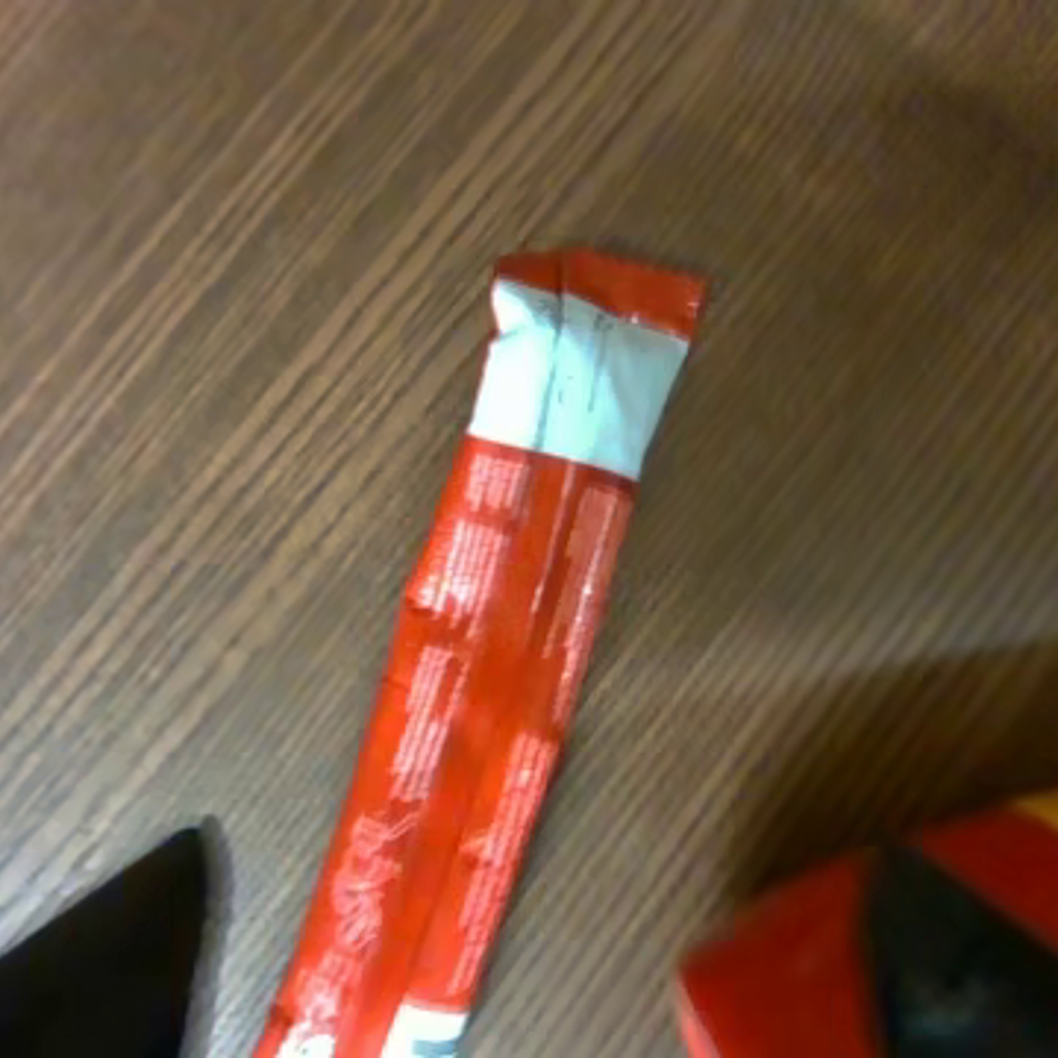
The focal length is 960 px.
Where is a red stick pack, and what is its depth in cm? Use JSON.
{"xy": [595, 312], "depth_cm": 15.1}
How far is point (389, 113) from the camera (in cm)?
15.7
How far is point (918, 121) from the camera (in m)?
0.156
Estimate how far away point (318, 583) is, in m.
0.154
